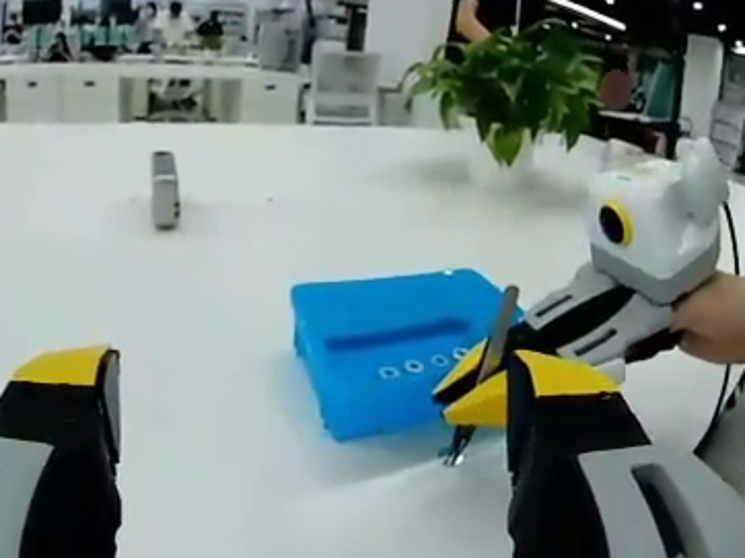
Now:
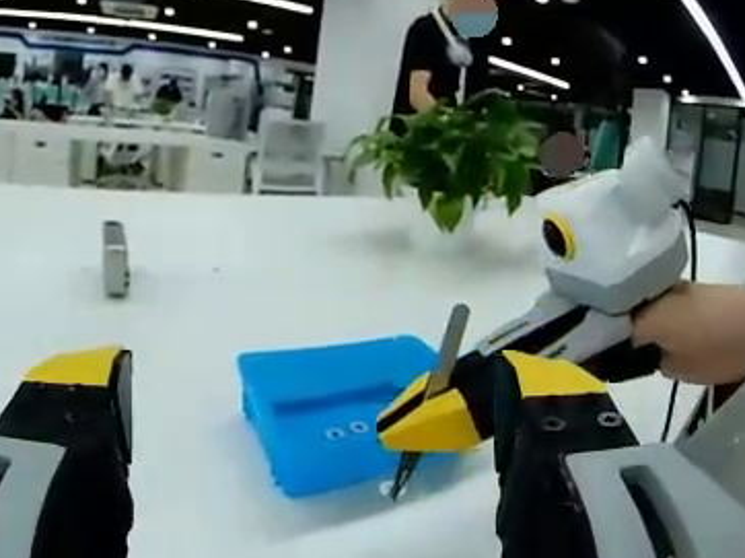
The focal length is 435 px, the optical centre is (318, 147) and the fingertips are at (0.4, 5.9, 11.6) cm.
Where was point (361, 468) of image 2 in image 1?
[414, 412]
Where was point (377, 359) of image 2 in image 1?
[435, 293]
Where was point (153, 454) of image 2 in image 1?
[198, 392]
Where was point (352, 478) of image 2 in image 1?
[405, 422]
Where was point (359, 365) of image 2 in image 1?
[415, 300]
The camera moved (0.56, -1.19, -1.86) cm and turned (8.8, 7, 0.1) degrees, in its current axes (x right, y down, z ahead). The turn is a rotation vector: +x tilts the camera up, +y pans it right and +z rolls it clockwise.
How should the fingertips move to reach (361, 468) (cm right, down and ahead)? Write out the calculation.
Same point in image 1: (414, 412)
Lens distortion: too large to triangulate
Depth: about 22.5 cm
Right of the camera: about 2.8 cm
Down from the camera: about 20.8 cm
From the fingertips = (right, down, depth) - fingertips = (2.8, 20.8, 22.5) - (0.4, 5.9, 11.6) = (2.4, 14.9, 10.9) cm
Between the fingers? no
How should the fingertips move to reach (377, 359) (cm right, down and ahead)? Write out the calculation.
Same point in image 1: (435, 293)
Lens distortion: too large to triangulate
Depth: about 34.7 cm
Right of the camera: about 5.2 cm
Down from the camera: about 18.6 cm
From the fingertips = (right, down, depth) - fingertips = (5.2, 18.6, 34.7) - (0.4, 5.9, 11.6) = (4.8, 12.7, 23.1) cm
Between the fingers? no
